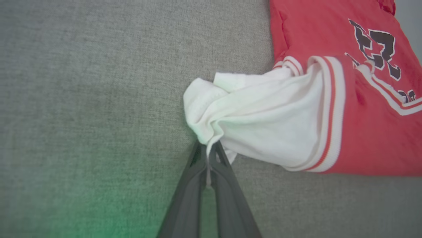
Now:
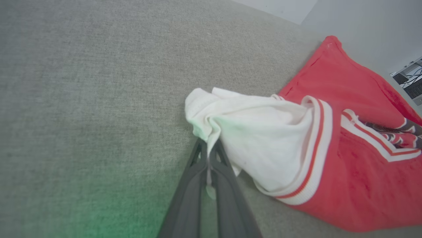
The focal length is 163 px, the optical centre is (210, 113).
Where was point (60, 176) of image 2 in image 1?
[130, 64]
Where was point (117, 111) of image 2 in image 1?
[174, 24]
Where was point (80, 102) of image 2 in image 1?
[143, 11]
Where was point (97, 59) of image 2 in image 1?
out of view
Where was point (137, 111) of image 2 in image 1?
[191, 27]
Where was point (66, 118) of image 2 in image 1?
[132, 21]
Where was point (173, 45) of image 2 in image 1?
out of view
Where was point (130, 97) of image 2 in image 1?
[184, 14]
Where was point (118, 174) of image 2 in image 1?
[176, 72]
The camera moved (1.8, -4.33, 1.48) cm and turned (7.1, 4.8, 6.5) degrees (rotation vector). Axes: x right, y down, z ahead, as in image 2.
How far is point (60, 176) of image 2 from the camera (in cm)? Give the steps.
Match in image 1: (130, 64)
Lens distortion: too large to triangulate
Depth by eye: about 7.8 cm
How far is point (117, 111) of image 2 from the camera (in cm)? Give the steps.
Match in image 1: (174, 24)
Lens distortion: small
With the camera's turn undone = (174, 24) rotated by (-7.1, -4.8, -6.5) degrees = (153, 52)
Parallax in y = 52 - 111 = -59 px
Pixels from centre = 52 - 113 = -61 px
Depth = (focal length * move down - pixels from centre * move ahead) / parallax = (163 * (-4.33) - (-61) * 1.48) / (-59) = (-705.79 - (-90.28)) / (-59) = -615.51 / (-59) = 10.4 cm
